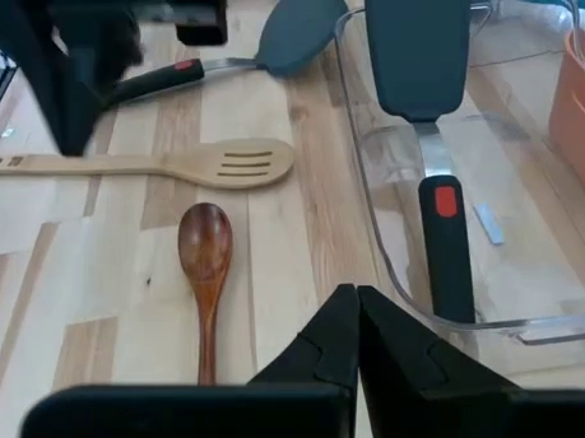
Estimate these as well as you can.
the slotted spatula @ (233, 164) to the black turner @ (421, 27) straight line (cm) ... 18.5
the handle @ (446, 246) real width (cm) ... 2.4
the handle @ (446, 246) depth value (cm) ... 24.8
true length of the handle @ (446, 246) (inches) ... 3.5
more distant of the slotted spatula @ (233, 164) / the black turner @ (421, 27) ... slotted spatula
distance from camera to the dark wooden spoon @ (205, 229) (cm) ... 29.7
